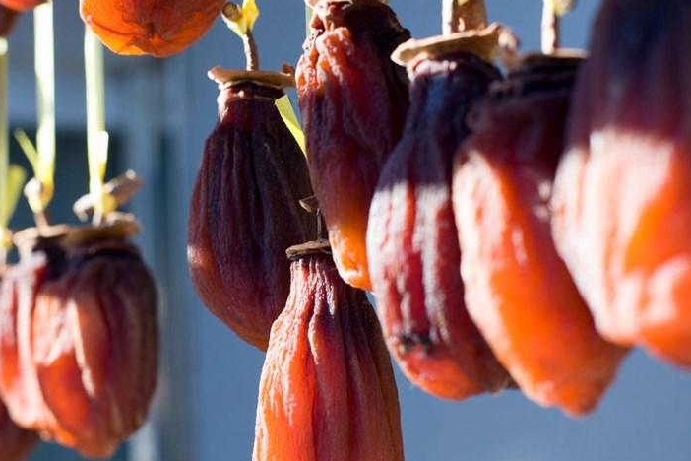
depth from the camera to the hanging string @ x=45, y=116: 63 centimetres
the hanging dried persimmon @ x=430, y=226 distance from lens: 38 centimetres
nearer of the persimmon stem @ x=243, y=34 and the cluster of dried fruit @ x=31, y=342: the persimmon stem
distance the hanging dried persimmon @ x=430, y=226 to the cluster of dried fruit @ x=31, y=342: 22 centimetres
